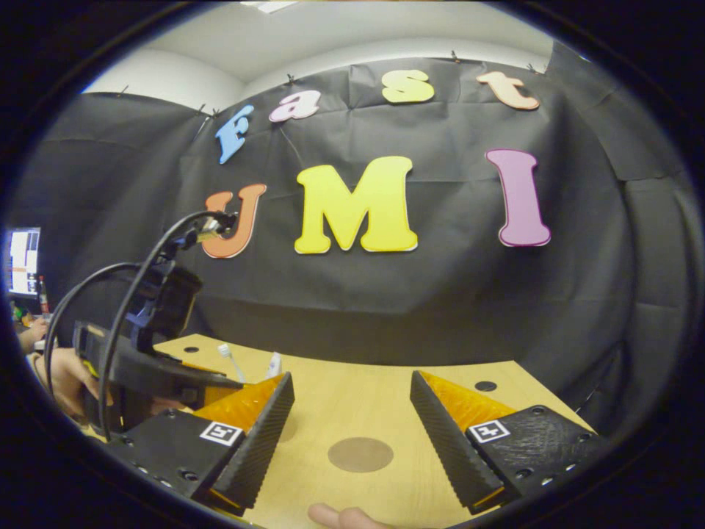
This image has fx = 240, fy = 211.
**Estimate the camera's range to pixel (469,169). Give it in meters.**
0.530

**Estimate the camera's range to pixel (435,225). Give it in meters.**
0.553

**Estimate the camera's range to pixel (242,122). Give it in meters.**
0.840

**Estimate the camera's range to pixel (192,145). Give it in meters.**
0.930

